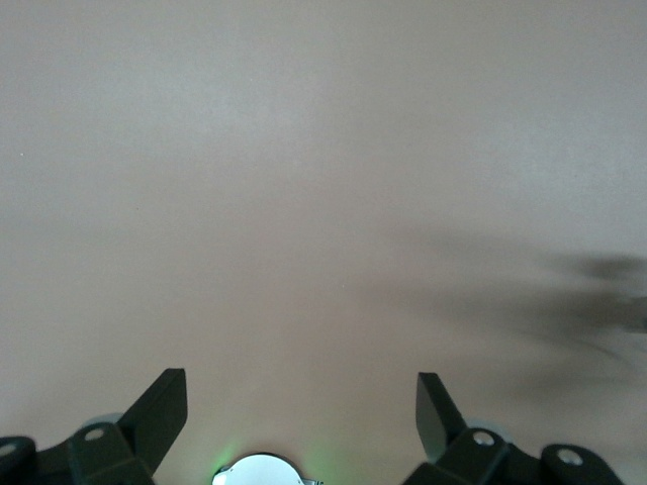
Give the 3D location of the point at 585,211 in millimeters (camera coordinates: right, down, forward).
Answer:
(401, -55, 601)

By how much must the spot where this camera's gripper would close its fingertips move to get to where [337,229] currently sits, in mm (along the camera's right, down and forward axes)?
(27, -89, 455)

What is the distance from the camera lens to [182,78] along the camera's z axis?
0.581 m

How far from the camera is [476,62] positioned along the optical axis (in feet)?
1.848

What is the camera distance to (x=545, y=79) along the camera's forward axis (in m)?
0.565

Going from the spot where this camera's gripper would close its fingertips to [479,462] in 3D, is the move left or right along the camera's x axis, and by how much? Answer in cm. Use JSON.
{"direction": "right", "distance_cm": 4.8}

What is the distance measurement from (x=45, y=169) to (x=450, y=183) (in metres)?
0.635

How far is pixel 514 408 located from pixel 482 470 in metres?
0.687

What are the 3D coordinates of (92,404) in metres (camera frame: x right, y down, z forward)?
(-0.421, 0.284, 0.699)

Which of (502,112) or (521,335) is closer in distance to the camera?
(502,112)

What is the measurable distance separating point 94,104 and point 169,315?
1.153ft

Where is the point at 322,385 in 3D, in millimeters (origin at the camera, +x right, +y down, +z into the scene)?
(-6, 240, 676)

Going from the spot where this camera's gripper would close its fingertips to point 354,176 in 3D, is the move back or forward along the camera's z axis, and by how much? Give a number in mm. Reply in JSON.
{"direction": "forward", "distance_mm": 438}

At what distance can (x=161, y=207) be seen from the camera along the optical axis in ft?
2.040

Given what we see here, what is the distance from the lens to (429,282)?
0.632m

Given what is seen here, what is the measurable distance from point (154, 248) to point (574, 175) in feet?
2.194

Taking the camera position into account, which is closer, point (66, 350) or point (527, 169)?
point (527, 169)

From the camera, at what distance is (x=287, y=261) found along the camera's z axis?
633mm

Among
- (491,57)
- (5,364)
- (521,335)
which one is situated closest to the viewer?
(491,57)

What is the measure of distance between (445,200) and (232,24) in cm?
40.9

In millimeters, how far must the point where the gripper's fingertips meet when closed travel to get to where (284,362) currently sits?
526

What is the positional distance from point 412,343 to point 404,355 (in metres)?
0.026

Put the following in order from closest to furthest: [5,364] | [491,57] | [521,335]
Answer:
1. [491,57]
2. [521,335]
3. [5,364]

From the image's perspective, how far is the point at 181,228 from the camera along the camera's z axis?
24.71 inches

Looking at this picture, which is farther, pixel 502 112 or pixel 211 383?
pixel 211 383

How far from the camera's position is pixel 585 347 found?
0.646 meters

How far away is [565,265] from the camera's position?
0.619 metres
